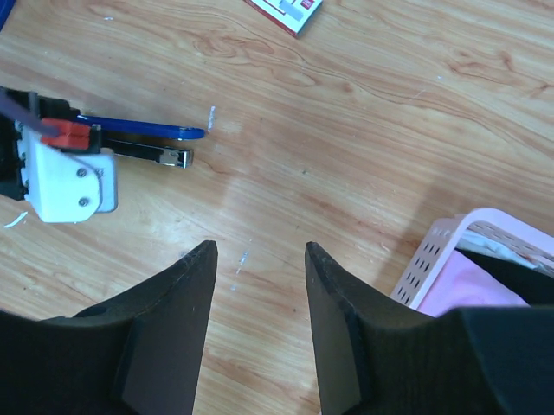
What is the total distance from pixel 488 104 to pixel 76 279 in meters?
0.45

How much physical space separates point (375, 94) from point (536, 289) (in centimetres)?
20.7

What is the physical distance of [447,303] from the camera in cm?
24.2

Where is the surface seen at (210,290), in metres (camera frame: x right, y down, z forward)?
(-0.026, 0.034, 0.135)

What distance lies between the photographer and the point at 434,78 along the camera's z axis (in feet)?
1.01

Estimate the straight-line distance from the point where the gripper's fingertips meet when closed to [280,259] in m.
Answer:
0.19

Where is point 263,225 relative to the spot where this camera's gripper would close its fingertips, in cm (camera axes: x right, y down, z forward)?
(-0.4, 0.0, 18.5)

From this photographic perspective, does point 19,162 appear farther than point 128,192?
No

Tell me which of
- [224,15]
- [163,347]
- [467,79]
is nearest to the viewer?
[163,347]

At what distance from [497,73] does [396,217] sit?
0.16m

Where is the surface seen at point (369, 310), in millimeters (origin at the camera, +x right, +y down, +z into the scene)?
(21, 24, 75)

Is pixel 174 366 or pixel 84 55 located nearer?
pixel 174 366

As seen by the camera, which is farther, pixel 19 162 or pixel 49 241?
pixel 49 241

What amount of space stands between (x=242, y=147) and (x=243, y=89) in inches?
2.26

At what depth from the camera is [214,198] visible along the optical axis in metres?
0.34

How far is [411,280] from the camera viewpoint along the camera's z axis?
28.0cm

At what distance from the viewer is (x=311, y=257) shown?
0.415 feet

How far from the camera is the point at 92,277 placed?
0.36m

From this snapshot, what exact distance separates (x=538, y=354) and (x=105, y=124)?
358 millimetres

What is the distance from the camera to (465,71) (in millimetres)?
304

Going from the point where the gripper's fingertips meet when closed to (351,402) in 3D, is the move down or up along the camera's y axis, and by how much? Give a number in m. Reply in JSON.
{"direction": "down", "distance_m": 0.022}

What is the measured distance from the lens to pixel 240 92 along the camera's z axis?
1.096 feet

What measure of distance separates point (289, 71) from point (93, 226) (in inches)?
10.26

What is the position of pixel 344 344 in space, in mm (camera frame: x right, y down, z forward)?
(15, 29, 70)

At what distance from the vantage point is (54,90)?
36.2 cm

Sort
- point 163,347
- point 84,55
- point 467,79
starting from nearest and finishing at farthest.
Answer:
point 163,347 → point 467,79 → point 84,55

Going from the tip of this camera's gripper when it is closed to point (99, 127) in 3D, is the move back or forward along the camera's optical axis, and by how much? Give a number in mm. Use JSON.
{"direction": "forward", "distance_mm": 67}
